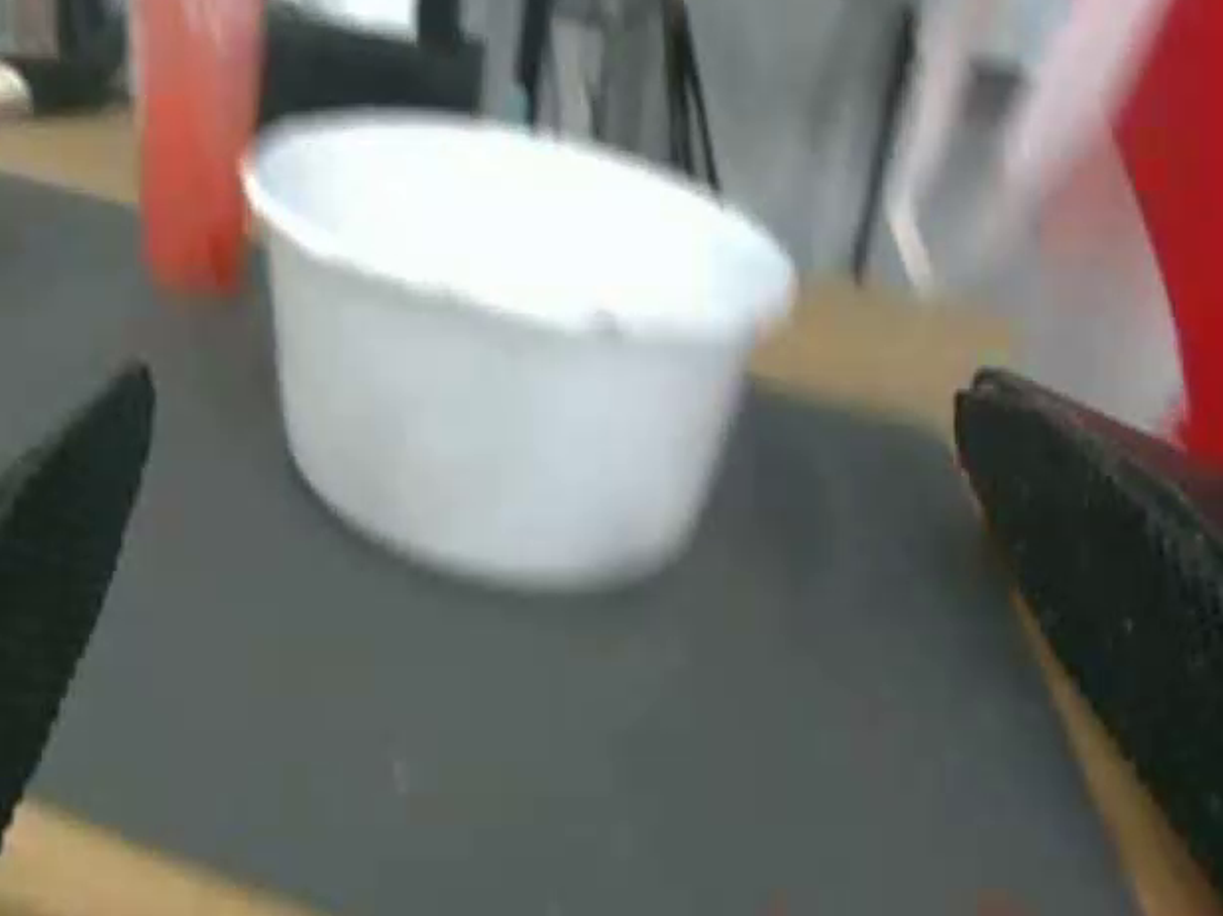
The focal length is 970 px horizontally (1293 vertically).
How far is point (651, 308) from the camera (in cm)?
49.5
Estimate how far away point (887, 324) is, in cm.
73.8
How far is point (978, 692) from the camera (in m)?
0.359
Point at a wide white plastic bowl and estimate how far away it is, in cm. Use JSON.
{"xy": [518, 314], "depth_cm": 31.3}
